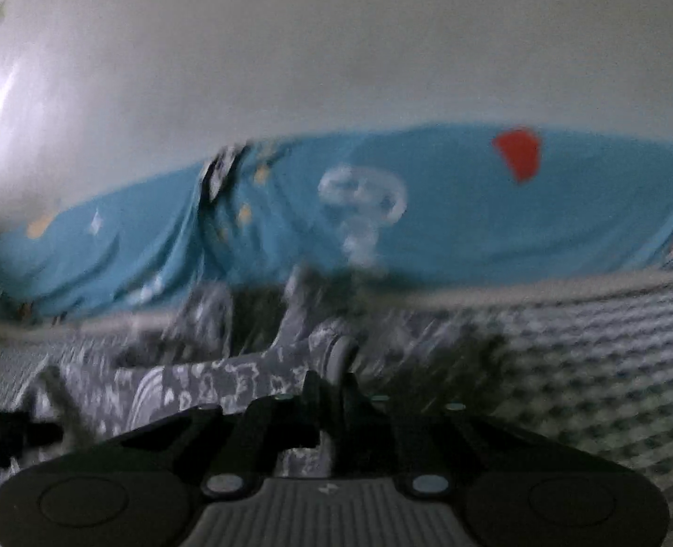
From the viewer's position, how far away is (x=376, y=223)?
1.125 feet

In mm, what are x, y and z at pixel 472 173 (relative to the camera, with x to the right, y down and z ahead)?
(137, -103, 325)

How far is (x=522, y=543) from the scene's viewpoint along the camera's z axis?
1.35 inches

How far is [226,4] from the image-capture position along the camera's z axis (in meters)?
0.345

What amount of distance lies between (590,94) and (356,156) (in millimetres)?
353

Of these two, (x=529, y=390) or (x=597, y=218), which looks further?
(x=597, y=218)

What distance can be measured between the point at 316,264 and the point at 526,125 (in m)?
0.285

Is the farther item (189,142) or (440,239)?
(189,142)

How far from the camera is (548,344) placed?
24.9 centimetres

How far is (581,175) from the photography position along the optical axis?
12.02 inches

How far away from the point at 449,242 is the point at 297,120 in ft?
0.785

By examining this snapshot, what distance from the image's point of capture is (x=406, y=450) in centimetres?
6.6

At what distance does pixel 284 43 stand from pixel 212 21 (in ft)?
0.368

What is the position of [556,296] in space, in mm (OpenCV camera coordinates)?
(221, 19, 301)

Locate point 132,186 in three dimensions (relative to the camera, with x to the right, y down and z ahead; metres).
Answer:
(-0.271, -0.121, 0.402)

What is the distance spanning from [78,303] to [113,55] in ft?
1.275

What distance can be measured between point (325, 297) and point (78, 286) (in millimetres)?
392

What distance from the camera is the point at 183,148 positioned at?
0.433m

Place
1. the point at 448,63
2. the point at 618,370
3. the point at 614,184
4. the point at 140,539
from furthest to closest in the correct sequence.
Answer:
the point at 448,63
the point at 614,184
the point at 618,370
the point at 140,539

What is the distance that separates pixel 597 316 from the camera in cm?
26.4

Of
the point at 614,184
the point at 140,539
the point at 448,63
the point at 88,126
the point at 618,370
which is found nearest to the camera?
the point at 140,539

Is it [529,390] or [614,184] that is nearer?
[529,390]

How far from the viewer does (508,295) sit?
31.5cm
